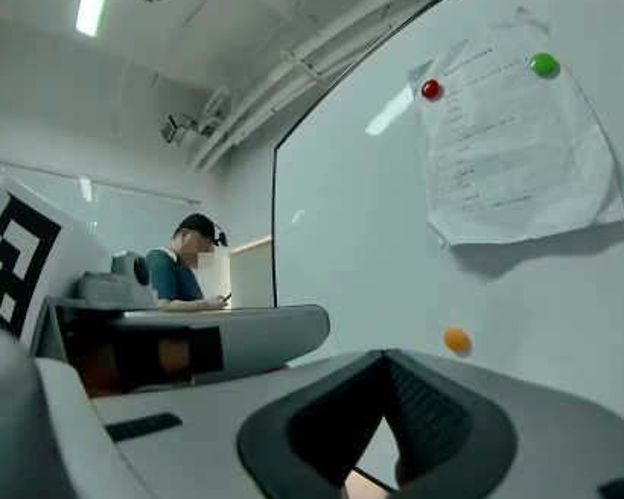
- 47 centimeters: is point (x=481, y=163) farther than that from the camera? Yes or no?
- No
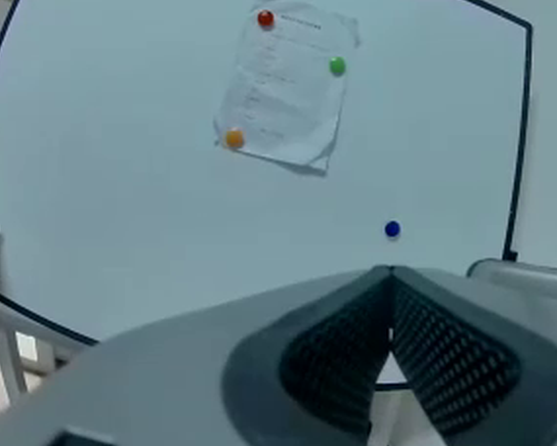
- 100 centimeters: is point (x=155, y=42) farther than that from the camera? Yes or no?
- No
